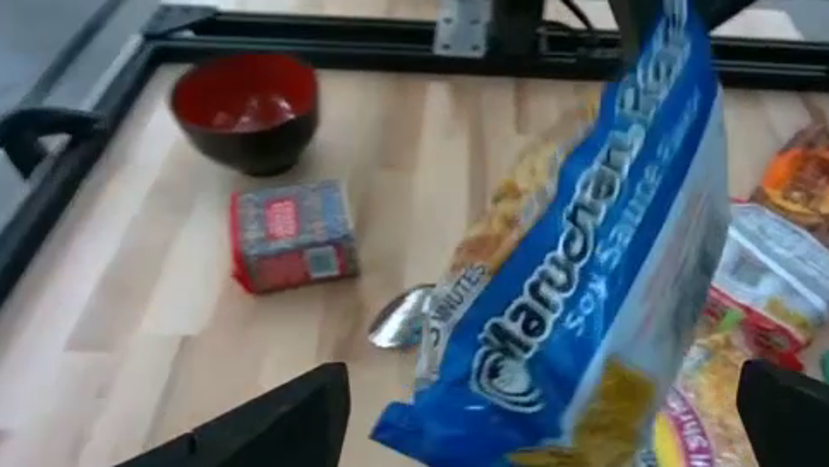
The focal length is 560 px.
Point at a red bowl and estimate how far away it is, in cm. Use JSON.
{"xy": [244, 98], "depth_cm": 47.3}
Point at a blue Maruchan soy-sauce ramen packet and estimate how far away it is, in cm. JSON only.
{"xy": [572, 291], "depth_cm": 9.9}
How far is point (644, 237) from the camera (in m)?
0.104
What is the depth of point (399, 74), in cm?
57.7
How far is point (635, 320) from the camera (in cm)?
10.6
